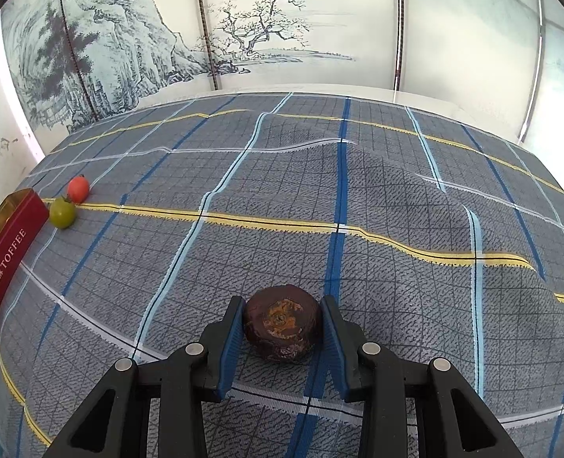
Given 6 centimetres, is the point at <290, 395> nearer the camera than that? Return a boolean. false
Given 60 centimetres, is the point at <164, 133> nearer the camera than that? Return a boolean. true
Given 8 centimetres, is the point at <384, 404> nearer the camera than that? Return a boolean. true
Given 20 centimetres, is the point at <314, 358> nearer the camera than that? Return a boolean. true
Given 100 centimetres, is the point at <197, 62> nearer the camera than that? Return a boolean. true
